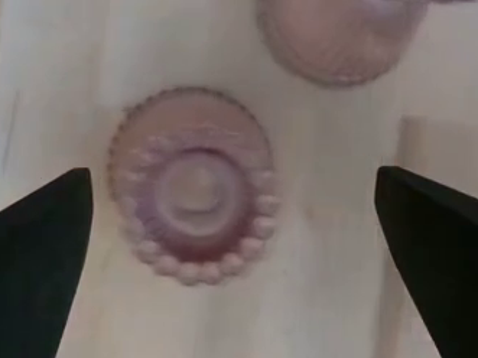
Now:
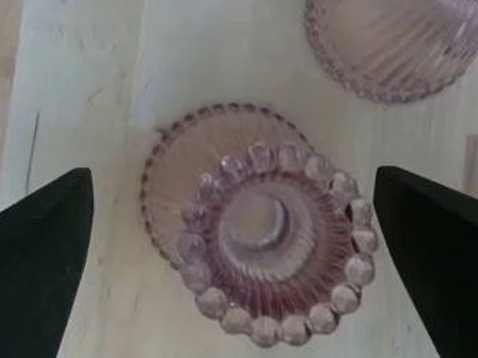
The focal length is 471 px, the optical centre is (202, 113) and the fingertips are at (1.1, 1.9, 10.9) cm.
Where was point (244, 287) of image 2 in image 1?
[176, 240]
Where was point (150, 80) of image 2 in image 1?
[117, 64]
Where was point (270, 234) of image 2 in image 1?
[211, 203]
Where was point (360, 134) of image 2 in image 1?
[307, 114]
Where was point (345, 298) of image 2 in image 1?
[251, 247]
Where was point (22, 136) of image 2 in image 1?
[2, 113]
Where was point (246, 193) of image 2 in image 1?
[185, 165]
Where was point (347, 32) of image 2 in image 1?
[292, 25]
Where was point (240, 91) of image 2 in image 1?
[198, 75]
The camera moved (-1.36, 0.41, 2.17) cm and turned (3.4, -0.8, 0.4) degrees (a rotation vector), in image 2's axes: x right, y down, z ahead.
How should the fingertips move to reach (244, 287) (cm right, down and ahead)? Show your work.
Same point in image 1: (176, 240)
Lens distortion: small
With the camera's turn undone = (176, 240) rotated by (-3.4, 0.8, -0.4) degrees = (183, 271)
Shift in x = 183 - 244 = -61 px
Pixels from centre = 183 - 202 = -19 px
Depth = (focal length × move right - pixels from centre × move ahead) / shift = (471 × (-1.36) - (-19) × 2.17) / (-61) = (-640.56 - (-41.23)) / (-61) = -599.33 / (-61) = 9.8 cm
Right of the camera = (x - centre x) × depth / focal length = (244 - 202) × 9.8 / 471 = 0.9 cm
Down from the camera = (y - centre y) × depth / focal length = (287 - 113) × 9.8 / 471 = 3.6 cm
From the fingertips = (right, down, depth) - fingertips = (0.9, 3.6, 9.8) - (1.1, 1.9, 10.9) = (-0.2, 1.7, -1.1) cm
Would the fingertips close on that exact spot? maybe
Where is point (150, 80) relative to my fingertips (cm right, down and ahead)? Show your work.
Same point in image 1: (117, 64)
Lens distortion: small
With the camera's turn undone = (117, 64) rotated by (-3.4, 0.8, -0.4) degrees = (124, 93)
Shift in x = 124 - 150 = -26 px
Pixels from centre = 124 - 202 = -78 px
Depth = (focal length × move right - pixels from centre × move ahead) / shift = (471 × (-1.36) - (-78) × 2.17) / (-26) = (-640.56 - (-169.26)) / (-26) = -471.3 / (-26) = 18.1 cm
Right of the camera = (x - centre x) × depth / focal length = (150 - 202) × 18.1 / 471 = -2.0 cm
Down from the camera = (y - centre y) × depth / focal length = (80 - 113) × 18.1 / 471 = -1.3 cm
From the fingertips = (right, down, depth) - fingertips = (-2.0, -1.3, 18.1) - (1.1, 1.9, 10.9) = (-3.1, -3.2, 7.2) cm
Would the fingertips close on that exact spot? no
